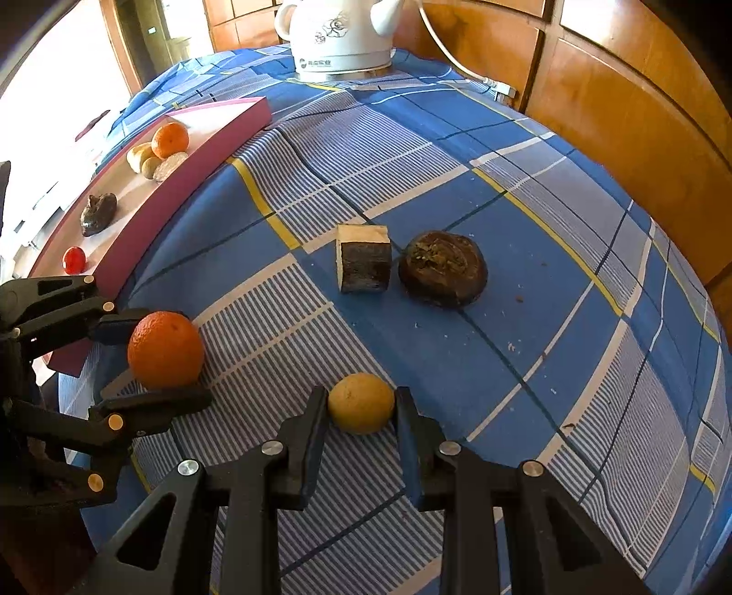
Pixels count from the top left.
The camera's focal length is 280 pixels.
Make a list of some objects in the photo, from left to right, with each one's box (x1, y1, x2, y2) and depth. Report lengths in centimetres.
wooden block: [336, 224, 392, 292]; 12.0 cm
dark purple fruit: [398, 231, 488, 308]; 12.7 cm

